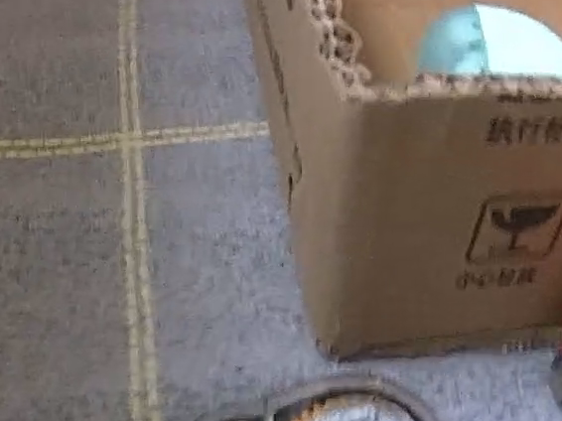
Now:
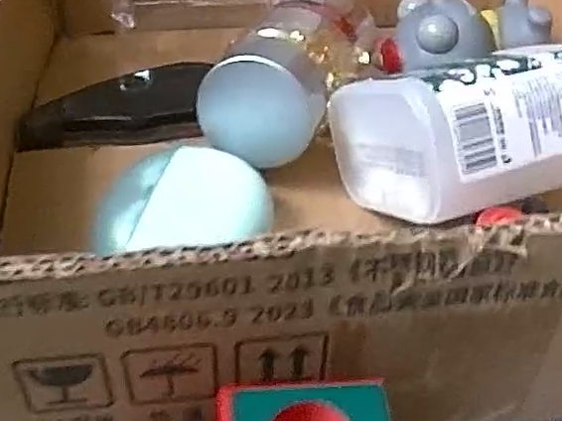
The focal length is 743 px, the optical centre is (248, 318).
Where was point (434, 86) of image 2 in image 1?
out of view
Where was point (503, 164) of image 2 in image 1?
out of view
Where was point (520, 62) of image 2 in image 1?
out of view
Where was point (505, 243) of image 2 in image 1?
out of view
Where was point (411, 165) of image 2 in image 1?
out of view
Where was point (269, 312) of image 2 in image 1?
out of view
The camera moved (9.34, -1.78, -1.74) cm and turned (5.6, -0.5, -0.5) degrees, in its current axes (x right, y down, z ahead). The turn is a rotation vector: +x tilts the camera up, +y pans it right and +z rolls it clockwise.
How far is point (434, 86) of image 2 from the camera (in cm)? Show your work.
Same point in image 1: out of view, so can't triangulate
Estimated depth: about 18.5 cm
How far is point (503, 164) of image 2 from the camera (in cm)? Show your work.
Same point in image 1: out of view, so can't triangulate
Estimated depth: about 19.1 cm
